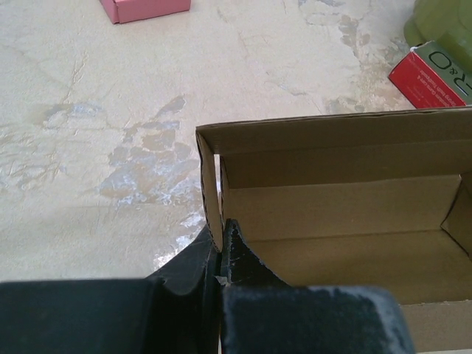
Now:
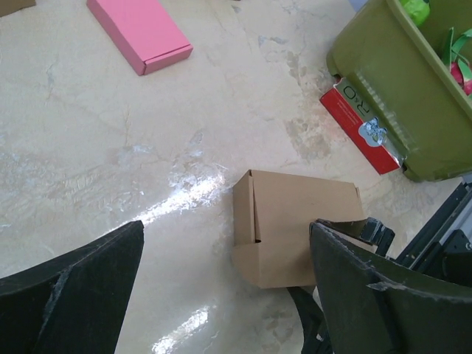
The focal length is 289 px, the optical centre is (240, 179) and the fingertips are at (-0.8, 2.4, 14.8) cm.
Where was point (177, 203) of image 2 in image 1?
[115, 191]
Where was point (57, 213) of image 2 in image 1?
out of view
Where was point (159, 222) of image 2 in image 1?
[75, 217]
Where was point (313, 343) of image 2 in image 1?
out of view
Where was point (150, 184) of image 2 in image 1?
[81, 158]
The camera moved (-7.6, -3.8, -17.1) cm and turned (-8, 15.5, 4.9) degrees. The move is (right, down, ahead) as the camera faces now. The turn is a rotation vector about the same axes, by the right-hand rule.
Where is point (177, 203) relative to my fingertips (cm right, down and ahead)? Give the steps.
In image 1: (115, 191)
Lens distortion: small
With the camera's turn undone = (115, 191) rotated by (8, -15.5, -4.9) degrees = (7, 165)
Parallax in x = 7 - 177 = -170 px
Pixels from centre = 7 - 240 = -233 px
Depth = (focal length * move right - pixels from centre * move ahead) / parallax = (289 * (-7.6) - (-233) * (-17.1)) / (-170) = (-2196.4 - 3984.3) / (-170) = -6180.7 / (-170) = 36.4 cm
Right of the camera = (x - centre x) * depth / focal length = (177 - 240) * 36.4 / 289 = -7.9 cm
Down from the camera = (y - centre y) * depth / focal length = (203 - 179) * 36.4 / 289 = 3.0 cm
From the fingertips = (right, down, depth) - fingertips = (-7.9, 3.0, 36.4) - (-0.8, 2.4, 14.8) = (-7.1, 0.6, 21.6) cm
Between the fingers? no
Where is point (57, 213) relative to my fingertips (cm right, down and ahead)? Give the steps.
In image 1: out of view, so can't triangulate
Depth by eye ~ 30.3 cm
Right of the camera ~ -19.5 cm
Down from the camera ~ 3.6 cm
From the fingertips = (right, down, depth) - fingertips = (-19.5, 3.6, 30.3) - (-0.8, 2.4, 14.8) = (-18.7, 1.2, 15.5) cm
Between the fingers? no
